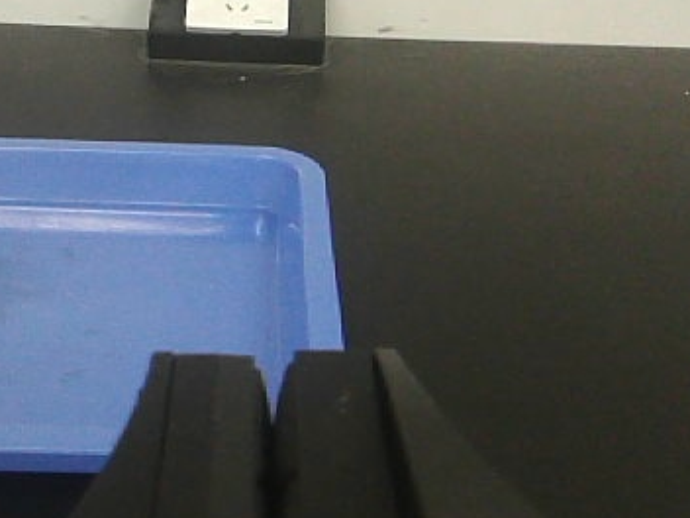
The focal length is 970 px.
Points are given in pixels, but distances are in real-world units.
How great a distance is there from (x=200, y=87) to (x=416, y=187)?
0.731ft

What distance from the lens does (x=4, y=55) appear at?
0.775 meters

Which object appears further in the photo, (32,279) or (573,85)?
(573,85)

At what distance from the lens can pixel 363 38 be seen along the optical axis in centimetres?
87.3

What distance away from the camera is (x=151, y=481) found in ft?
0.304

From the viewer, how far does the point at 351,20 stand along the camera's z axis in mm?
872

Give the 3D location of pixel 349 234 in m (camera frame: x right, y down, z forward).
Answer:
(0.003, -0.014, 0.542)

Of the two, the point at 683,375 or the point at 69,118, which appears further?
the point at 69,118

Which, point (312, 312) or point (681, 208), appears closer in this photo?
point (312, 312)

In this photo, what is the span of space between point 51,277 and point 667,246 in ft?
1.087

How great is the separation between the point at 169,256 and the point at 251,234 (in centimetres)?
5.3

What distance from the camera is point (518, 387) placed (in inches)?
16.99

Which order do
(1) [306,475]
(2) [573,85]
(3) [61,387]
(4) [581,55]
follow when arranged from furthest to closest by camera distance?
(4) [581,55]
(2) [573,85]
(3) [61,387]
(1) [306,475]

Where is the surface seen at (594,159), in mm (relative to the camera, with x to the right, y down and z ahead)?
(165, -66, 655)

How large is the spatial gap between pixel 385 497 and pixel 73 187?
478 millimetres

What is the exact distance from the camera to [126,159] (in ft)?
1.773

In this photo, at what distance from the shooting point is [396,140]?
0.666m

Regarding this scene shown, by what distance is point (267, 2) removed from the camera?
0.802 m

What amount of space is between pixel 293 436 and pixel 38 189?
18.65 inches

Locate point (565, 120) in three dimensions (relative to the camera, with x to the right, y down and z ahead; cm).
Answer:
(16.0, -10.1, 71.6)

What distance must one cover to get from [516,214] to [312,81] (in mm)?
251

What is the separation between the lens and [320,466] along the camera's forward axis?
0.098m

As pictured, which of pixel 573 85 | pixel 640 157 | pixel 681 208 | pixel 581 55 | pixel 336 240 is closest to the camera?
pixel 336 240
